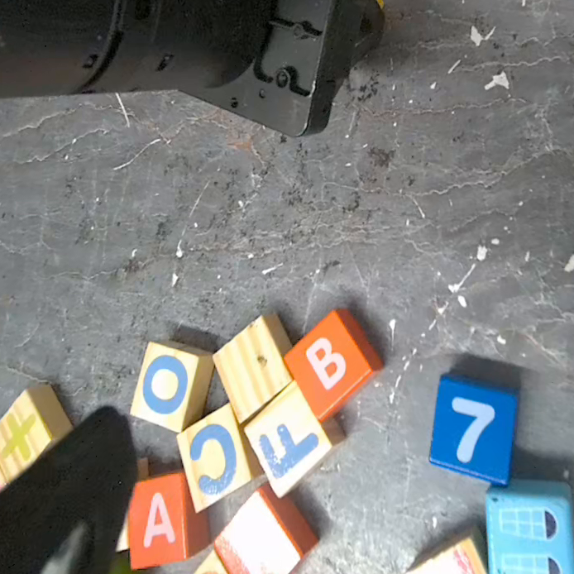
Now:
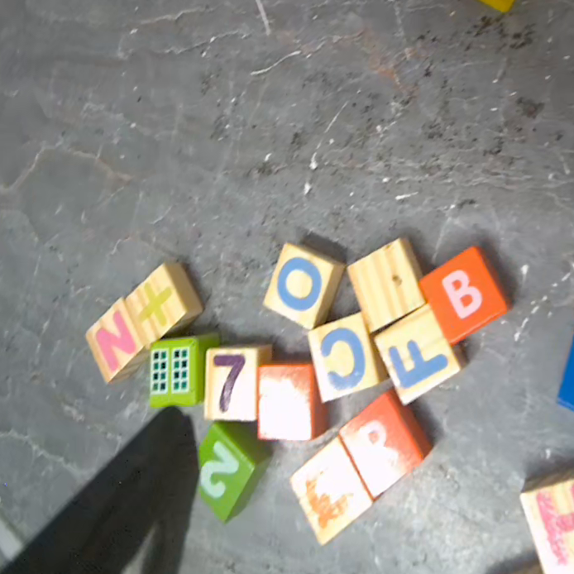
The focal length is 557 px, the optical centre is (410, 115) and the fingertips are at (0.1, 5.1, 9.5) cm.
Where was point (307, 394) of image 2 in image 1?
[180, 507]
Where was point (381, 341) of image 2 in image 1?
[251, 430]
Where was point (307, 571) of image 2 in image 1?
out of view
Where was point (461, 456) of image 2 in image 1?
[349, 544]
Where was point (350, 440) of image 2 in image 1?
[226, 550]
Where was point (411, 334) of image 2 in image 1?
[280, 417]
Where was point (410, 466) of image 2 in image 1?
[295, 567]
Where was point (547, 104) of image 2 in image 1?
[397, 151]
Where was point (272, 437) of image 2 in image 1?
[147, 565]
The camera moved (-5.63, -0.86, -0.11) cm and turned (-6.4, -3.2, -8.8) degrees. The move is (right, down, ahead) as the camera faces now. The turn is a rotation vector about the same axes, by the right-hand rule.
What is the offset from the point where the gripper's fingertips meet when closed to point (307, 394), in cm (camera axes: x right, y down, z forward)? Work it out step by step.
Same point in image 1: (180, 507)
Lens distortion: small
Corrected for the turn = (180, 507) rotated by (6.4, 3.2, 8.8) degrees = (181, 380)
Disparity in x = 181 - 307 = -126 px
Pixels from centre = 181 - 410 = -229 px
Depth = (focal length * move right - pixels from centre * move ahead) / disparity = (557 * (-5.63) - (-229) * (-0.11)) / (-126) = (-3135.91 - 25.19) / (-126) = -3161.1 / (-126) = 25.1 cm
Right of the camera: about -4.7 cm
Down from the camera: about 11.8 cm
Offset = (right, down, depth) - fingertips = (-4.7, 11.8, 25.1) - (0.1, 5.1, 9.5) = (-4.8, 6.7, 15.6) cm
Between the fingers? no
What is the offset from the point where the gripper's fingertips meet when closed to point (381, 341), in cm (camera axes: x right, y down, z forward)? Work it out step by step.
Same point in image 1: (251, 430)
Lens distortion: small
Corrected for the turn = (251, 430) rotated by (6.4, 3.2, 8.8) degrees = (253, 325)
Disparity in x = 253 - 381 = -128 px
Pixels from centre = 253 - 410 = -157 px
Depth = (focal length * move right - pixels from centre * move ahead) / disparity = (557 * (-5.63) - (-157) * (-0.11)) / (-128) = (-3135.91 - 17.27) / (-128) = -3153.18 / (-128) = 24.6 cm
Right of the camera: about -1.3 cm
Down from the camera: about 9.3 cm
Offset = (right, down, depth) - fingertips = (-1.3, 9.3, 24.6) - (0.1, 5.1, 9.5) = (-1.4, 4.2, 15.1) cm
Between the fingers? no
